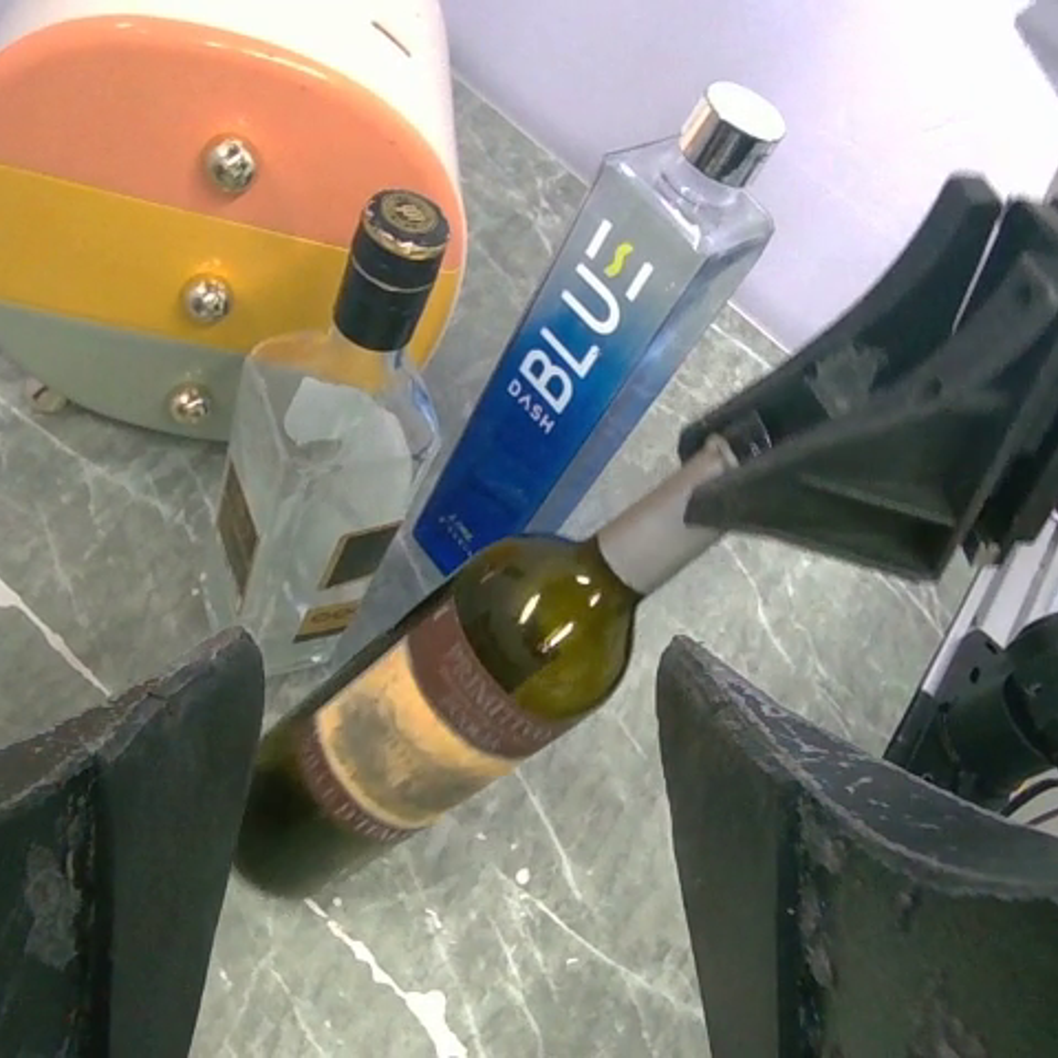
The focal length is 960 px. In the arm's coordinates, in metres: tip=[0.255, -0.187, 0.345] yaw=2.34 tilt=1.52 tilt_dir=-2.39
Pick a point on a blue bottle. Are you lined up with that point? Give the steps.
Blue bottle: pixel (671, 232)
Going straight down, the gripper lands at: (211, 1006)
Error right in the picture ≈ 0.097 m
Error up in the picture ≈ 0.230 m
Picture right, in the arm's axes = (cos(yaw), sin(yaw)) = (cos(2.34), sin(2.34)) = (-0.696, 0.718)
Picture up, in the arm's axes = (-sin(yaw), cos(yaw)) = (-0.718, -0.696)
Move = error right × picture right + error up × picture up = 0.097 × (-0.696, 0.718) + 0.230 × (-0.718, -0.696) = (-0.233, -0.090) m
Target = tip + move = (0.255, -0.187) + (-0.233, -0.090) = (0.022, -0.277) m
Distance to move = √((-0.233)² + (-0.090)²) = 0.250 m
Lined up (within 0.02 m)? 0.250 ≥ 0.02, so no
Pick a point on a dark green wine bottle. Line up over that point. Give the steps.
Dark green wine bottle: pixel (494, 666)
Going straight down, the gripper lands at: (211, 1006)
Error right in the picture ≈ 0.059 m
Error up in the picture ≈ 0.081 m
Picture right, in the arm's axes = (cos(yaw), sin(yaw)) = (cos(2.34), sin(2.34)) = (-0.696, 0.718)
Picture up, in the arm's axes = (-sin(yaw), cos(yaw)) = (-0.718, -0.696)
Move = error right × picture right + error up × picture up = 0.059 × (-0.696, 0.718) + 0.081 × (-0.718, -0.696) = (-0.099, -0.014) m
Target = tip + move = (0.255, -0.187) + (-0.099, -0.014) = (0.156, -0.201) m
Distance to move = √((-0.099)² + (-0.014)²) = 0.100 m
Lined up before moving (within 0.02 m)? 0.100 ≥ 0.02, so no
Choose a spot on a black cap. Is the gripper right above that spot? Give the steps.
Black cap: pixel (397, 252)
Going straight down, the gripper lands at: (211, 1006)
Error right in the picture ≈ -0.006 m (measured parallel to the ground, though from here the point appears right of the landing spot)
Error up in the picture ≈ 0.170 m
Picture right, in the arm's axes = (cos(yaw), sin(yaw)) = (cos(2.34), sin(2.34)) = (-0.696, 0.718)
Picture up, in the arm's axes = (-sin(yaw), cos(yaw)) = (-0.718, -0.696)
Move = error right × picture right + error up × picture up = -0.006 × (-0.696, 0.718) + 0.170 × (-0.718, -0.696) = (-0.118, -0.123) m
Target = tip + move = (0.255, -0.187) + (-0.118, -0.123) = (0.137, -0.310) m
Distance to move = √((-0.118)² + (-0.123)²) = 0.170 m
Lined up (within 0.02 m)? 0.170 ≥ 0.02, so no
